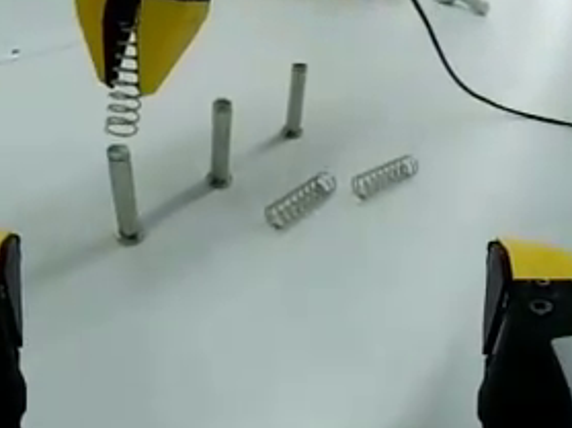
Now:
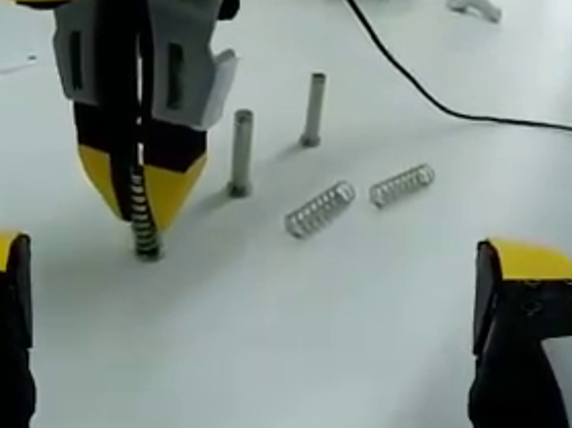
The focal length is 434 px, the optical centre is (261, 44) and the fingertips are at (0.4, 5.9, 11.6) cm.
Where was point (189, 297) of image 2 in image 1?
[174, 288]
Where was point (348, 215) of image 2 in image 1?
[329, 207]
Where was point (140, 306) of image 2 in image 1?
[123, 295]
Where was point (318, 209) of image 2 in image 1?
[299, 201]
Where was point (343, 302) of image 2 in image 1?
[324, 294]
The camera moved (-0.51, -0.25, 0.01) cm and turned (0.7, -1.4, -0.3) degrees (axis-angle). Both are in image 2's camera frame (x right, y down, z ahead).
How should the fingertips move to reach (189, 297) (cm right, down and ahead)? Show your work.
In image 1: (174, 288)
Lens distortion: too large to triangulate
Depth by eye ≈ 18.6 cm
Right of the camera ≈ -3.5 cm
Down from the camera ≈ 12.5 cm
From the fingertips = (right, down, depth) - fingertips = (-3.5, 12.5, 18.6) - (0.4, 5.9, 11.6) = (-3.9, 6.6, 7.0) cm
Would closing now pinch that exact spot? no
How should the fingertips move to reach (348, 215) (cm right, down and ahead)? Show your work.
In image 1: (329, 207)
Lens distortion: too large to triangulate
Depth by eye ≈ 25.5 cm
Right of the camera ≈ 5.5 cm
Down from the camera ≈ 10.8 cm
From the fingertips = (right, down, depth) - fingertips = (5.5, 10.8, 25.5) - (0.4, 5.9, 11.6) = (5.1, 4.9, 13.9) cm
Would closing now pinch that exact spot? no
